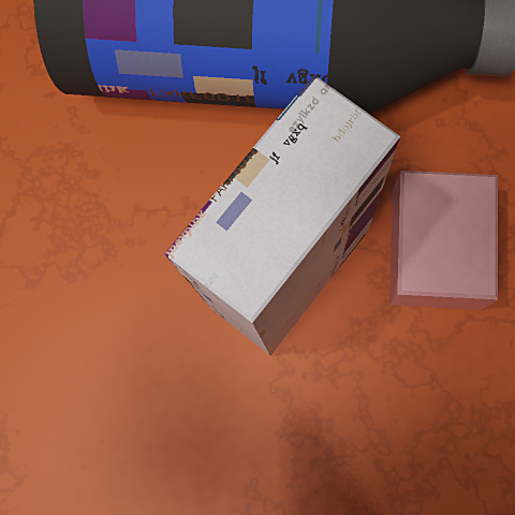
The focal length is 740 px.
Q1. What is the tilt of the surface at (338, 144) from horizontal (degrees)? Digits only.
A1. 0

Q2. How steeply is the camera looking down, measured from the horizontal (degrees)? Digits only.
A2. 77

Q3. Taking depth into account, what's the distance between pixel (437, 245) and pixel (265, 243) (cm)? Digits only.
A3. 9

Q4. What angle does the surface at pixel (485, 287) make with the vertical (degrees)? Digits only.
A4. 90

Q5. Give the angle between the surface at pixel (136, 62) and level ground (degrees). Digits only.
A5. 64

